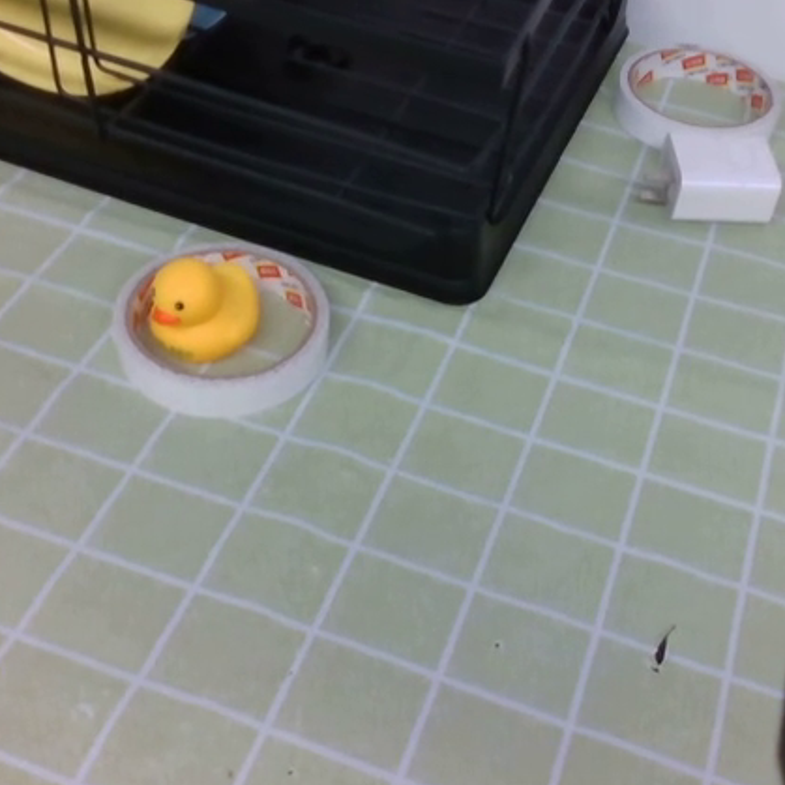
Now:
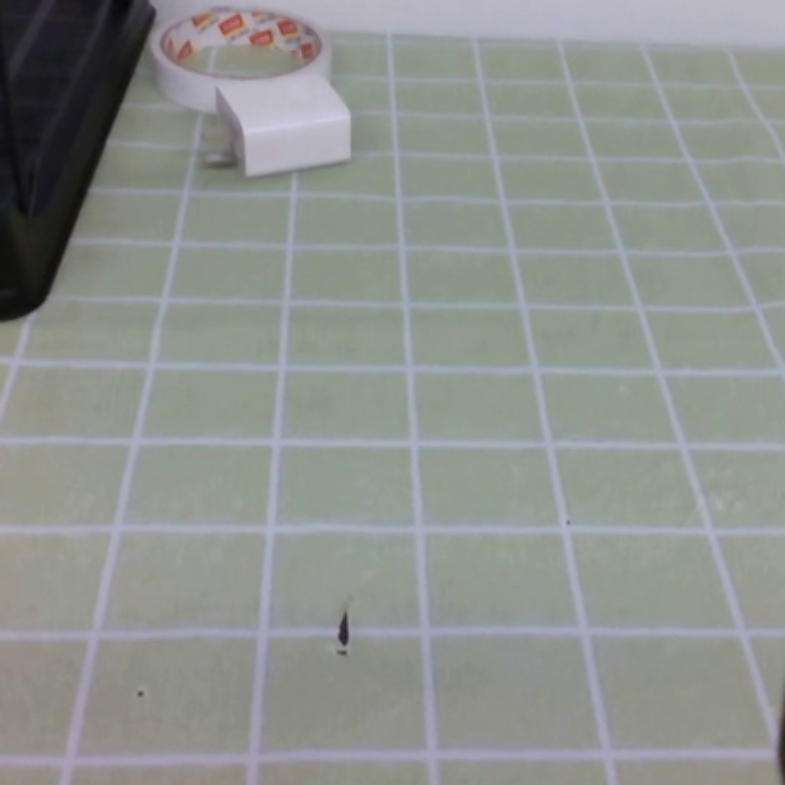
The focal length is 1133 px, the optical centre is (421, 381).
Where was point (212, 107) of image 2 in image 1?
[658, 144]
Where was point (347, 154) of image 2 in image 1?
[767, 218]
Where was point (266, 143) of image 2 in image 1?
[699, 195]
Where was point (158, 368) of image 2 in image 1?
[560, 379]
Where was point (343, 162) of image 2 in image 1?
[762, 223]
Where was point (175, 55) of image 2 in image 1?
[636, 82]
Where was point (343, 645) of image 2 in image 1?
[657, 664]
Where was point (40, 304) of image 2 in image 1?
[481, 297]
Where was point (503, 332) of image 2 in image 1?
out of view
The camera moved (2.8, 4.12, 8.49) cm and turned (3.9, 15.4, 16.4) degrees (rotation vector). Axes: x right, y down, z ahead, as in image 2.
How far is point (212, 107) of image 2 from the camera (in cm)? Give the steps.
Same point in image 1: (658, 144)
Lens distortion: small
Without the rotation = (658, 144) rotated by (-3.9, -15.4, -16.4) degrees = (289, 212)
Shift in y = 212 - 107 = 105 px
Pixels from centre = 212 - 381 = -169 px
Depth = (focal length · move down - pixels from centre · move ahead) / shift = (1133 · 4.12 - (-169) · 8.49) / 105 = (4667.96 - (-1434.81)) / 105 = 6102.77 / 105 = 58.1 cm
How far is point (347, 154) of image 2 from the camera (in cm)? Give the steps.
Same point in image 1: (767, 218)
Lens distortion: small
Without the rotation = (767, 218) rotated by (-3.9, -15.4, -16.4) degrees = (409, 256)
Shift in y = 256 - 154 = 102 px
Pixels from centre = 256 - 381 = -125 px
Depth = (focal length · move down - pixels from centre · move ahead) / shift = (1133 · 4.12 - (-125) · 8.49) / 102 = (4667.96 - (-1061.25)) / 102 = 5729.21 / 102 = 56.2 cm
